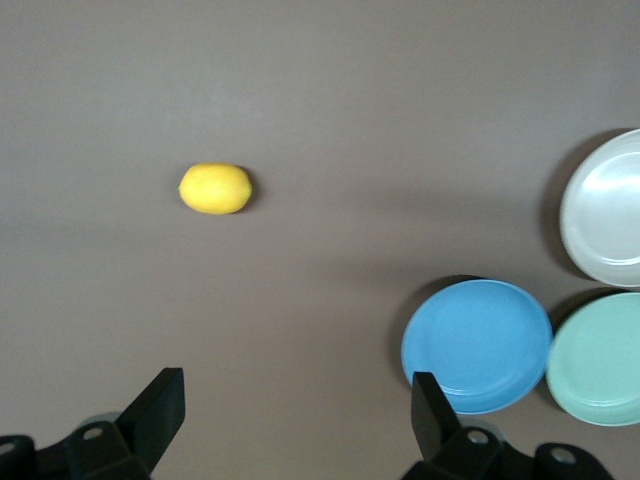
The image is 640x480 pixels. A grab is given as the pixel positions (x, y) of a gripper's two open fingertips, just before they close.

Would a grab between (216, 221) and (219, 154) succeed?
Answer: Yes

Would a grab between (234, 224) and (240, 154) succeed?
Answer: Yes

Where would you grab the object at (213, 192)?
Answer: [[217, 155], [218, 220]]

